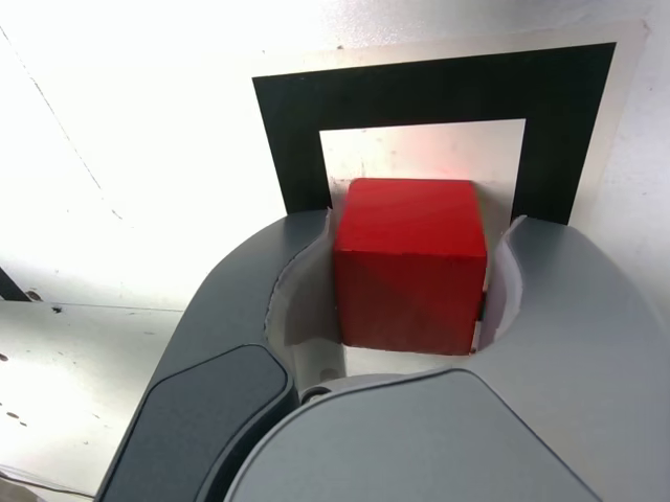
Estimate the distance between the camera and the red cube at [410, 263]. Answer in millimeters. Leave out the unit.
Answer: 108
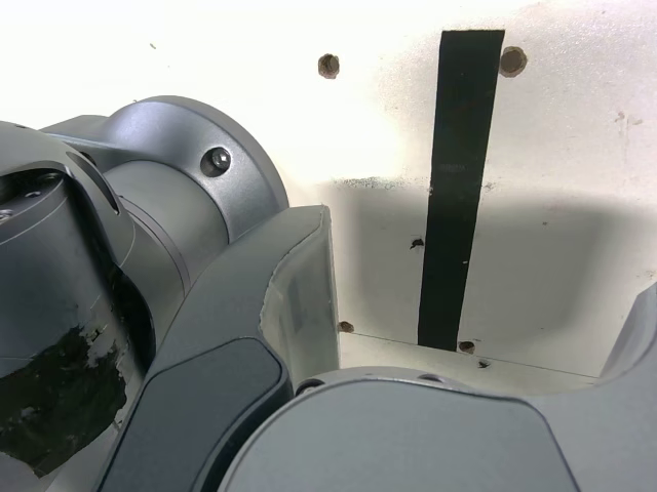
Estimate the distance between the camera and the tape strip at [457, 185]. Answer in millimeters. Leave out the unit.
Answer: 162
